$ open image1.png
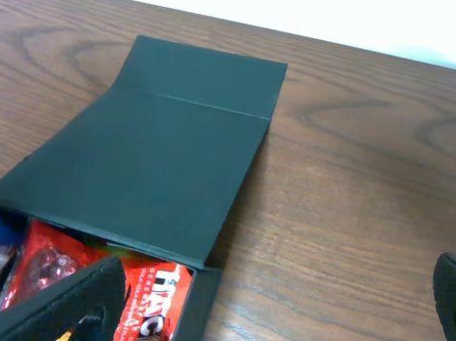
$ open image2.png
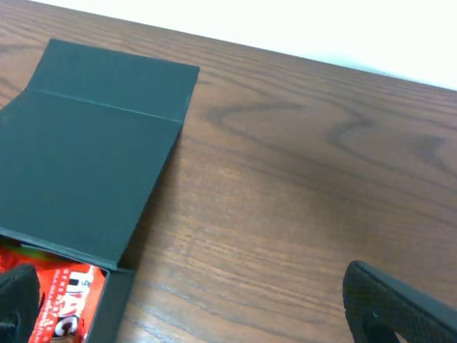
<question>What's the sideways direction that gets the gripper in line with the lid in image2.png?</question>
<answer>Left</answer>
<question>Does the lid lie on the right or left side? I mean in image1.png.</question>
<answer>Left</answer>
